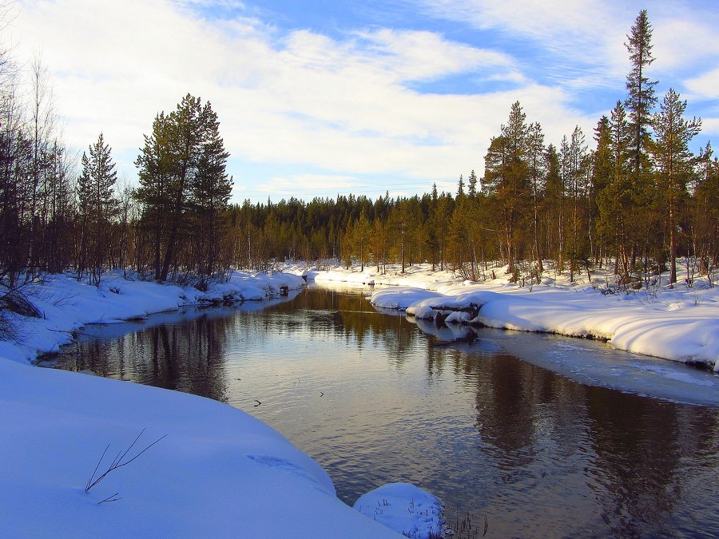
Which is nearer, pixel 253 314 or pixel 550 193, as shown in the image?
pixel 253 314

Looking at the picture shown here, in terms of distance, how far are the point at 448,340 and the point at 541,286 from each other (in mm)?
14872

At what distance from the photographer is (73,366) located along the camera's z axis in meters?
12.5

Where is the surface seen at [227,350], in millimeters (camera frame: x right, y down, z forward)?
(-4304, 2646, 15951)

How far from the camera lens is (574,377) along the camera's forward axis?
13.1 meters

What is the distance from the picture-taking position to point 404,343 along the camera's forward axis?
18408 millimetres

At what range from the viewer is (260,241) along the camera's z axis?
78.1m

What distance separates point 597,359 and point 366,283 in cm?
4569

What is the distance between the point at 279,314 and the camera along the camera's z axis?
27064 millimetres

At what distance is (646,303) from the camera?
2271 centimetres

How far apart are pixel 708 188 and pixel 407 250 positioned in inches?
1548

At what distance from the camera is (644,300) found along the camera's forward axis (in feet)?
77.0

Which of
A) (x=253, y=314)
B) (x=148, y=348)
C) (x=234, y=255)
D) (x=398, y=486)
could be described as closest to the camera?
(x=398, y=486)

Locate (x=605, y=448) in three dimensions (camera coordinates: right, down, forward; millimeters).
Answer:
(4032, 2947, 8338)

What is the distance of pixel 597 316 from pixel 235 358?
46.8ft

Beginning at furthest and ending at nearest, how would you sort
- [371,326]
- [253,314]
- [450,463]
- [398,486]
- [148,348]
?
[253,314], [371,326], [148,348], [450,463], [398,486]

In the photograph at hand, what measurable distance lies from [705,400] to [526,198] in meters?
28.2

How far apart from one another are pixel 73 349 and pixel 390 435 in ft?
37.2

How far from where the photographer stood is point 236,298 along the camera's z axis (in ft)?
114

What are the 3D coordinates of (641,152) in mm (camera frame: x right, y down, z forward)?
(18565, -7759, 33576)

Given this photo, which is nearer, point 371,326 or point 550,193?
point 371,326

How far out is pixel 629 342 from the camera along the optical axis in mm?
16964

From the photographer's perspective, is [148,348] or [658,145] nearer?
[148,348]
